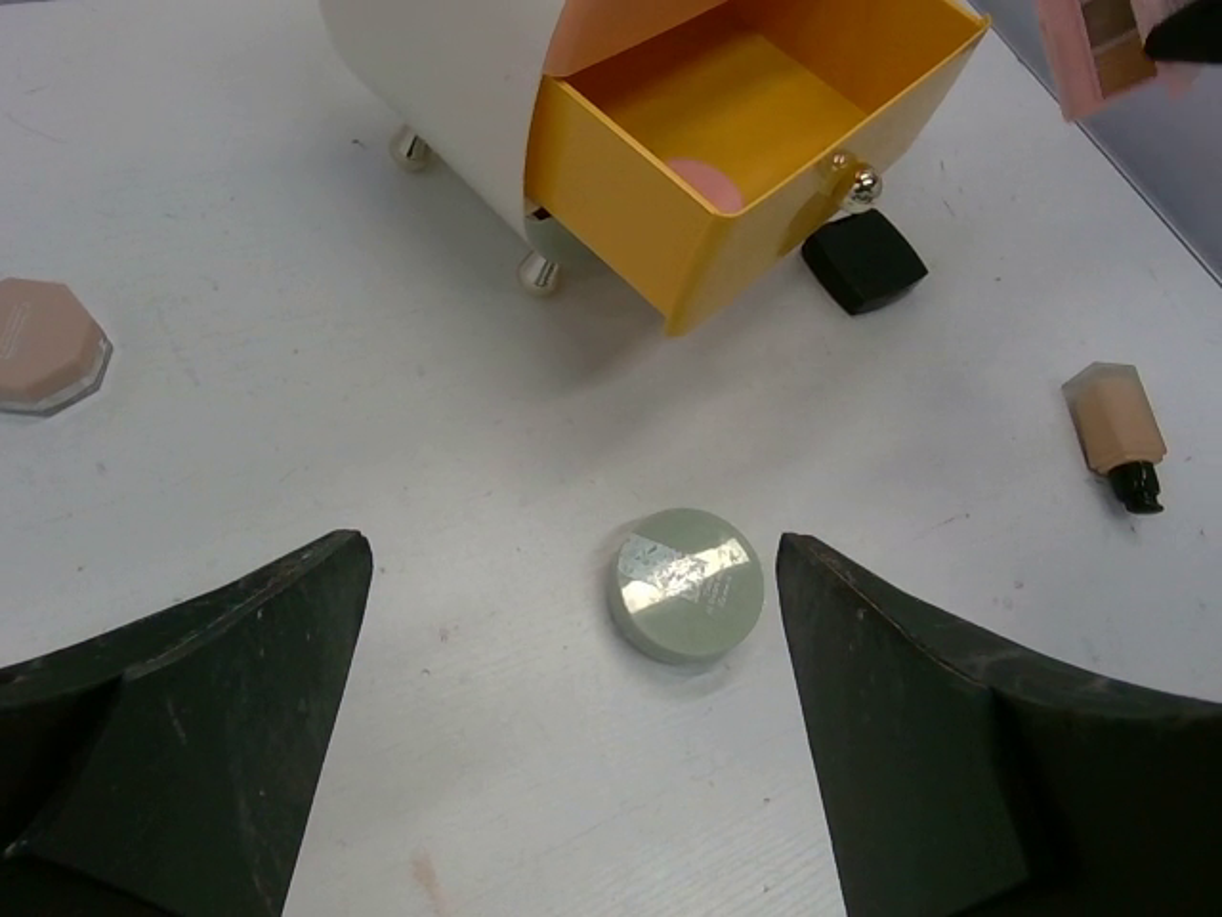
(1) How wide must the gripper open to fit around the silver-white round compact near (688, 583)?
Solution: about 3.0 inches
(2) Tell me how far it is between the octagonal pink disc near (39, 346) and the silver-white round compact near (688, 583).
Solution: about 13.4 inches
